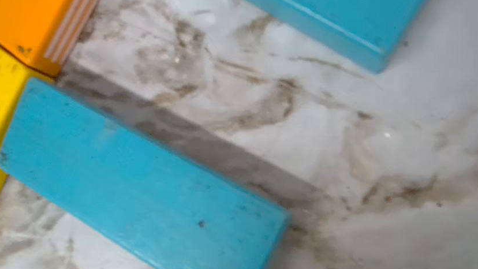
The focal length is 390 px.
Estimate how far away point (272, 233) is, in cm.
9.8
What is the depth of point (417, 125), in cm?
10.3
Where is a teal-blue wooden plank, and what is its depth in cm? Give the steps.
Position in the image: (206, 230)
Edges: (113, 240), (163, 146)
Size in pixels = √((163 − 113)² + (240 − 146)²) = 106 px
Actual size ≈ 2.9 cm
Distance = focal length × actual size / size in pixels = 390 × 2.9 / 106 = 10.7 cm
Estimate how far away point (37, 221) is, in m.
0.135
